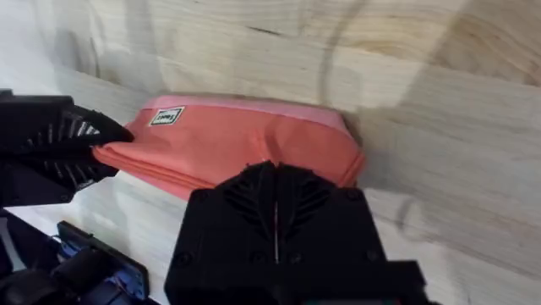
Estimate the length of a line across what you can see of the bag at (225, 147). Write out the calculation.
Real size ≈ 22.1 cm
Opposite edges: (94, 147), (361, 147)
Apparent size = 361 - 94 = 267 px
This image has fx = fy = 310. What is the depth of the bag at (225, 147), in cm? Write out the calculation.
Depth = focal length × real size / apparent size = 310 × 22.1 / 267 = 25.7 cm
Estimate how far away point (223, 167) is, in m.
0.227
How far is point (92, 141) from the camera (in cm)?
26.4
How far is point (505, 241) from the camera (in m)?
0.233
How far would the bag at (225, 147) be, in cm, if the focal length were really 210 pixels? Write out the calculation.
Depth = focal length × real size / apparent size = 210 × 22.1 / 267 = 17.4 cm
